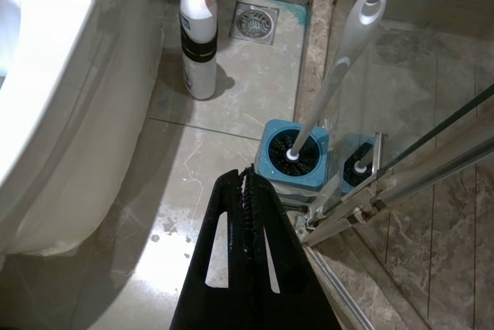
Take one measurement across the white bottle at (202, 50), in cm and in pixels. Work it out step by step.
Physical span ≈ 6.0 cm
Edge pixels: (181, 50), (216, 50)
Span in the image = 216 - 181 = 35 px
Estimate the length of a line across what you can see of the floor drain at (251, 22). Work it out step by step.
Physical span ≈ 9.6 cm
Edge pixels: (232, 19), (275, 27)
Span in the image = √((275 - 232)² + (27 - 19)²) = 44 px
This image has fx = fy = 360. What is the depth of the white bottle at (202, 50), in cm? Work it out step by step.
Depth = focal length × physical span / span in the image = 360 × 6.0 / 35 = 61.7 cm
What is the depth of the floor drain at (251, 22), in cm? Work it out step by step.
Depth = focal length × physical span / span in the image = 360 × 9.6 / 44 = 78.5 cm
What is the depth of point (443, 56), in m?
0.279
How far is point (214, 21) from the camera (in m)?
0.548
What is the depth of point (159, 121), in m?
0.718
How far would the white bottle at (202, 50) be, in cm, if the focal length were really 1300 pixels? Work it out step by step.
Depth = focal length × physical span / span in the image = 1300 × 6.0 / 35 = 222.9 cm
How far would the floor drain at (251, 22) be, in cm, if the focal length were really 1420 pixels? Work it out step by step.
Depth = focal length × physical span / span in the image = 1420 × 9.6 / 44 = 309.8 cm
